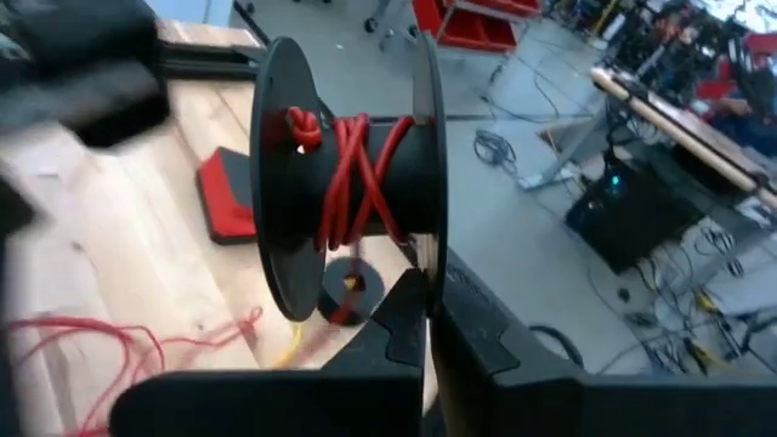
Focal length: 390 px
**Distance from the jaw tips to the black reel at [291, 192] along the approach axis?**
0.2 in

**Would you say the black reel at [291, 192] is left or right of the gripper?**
left

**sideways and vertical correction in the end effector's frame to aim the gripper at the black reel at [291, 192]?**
1.5 in left, 1.0 in up

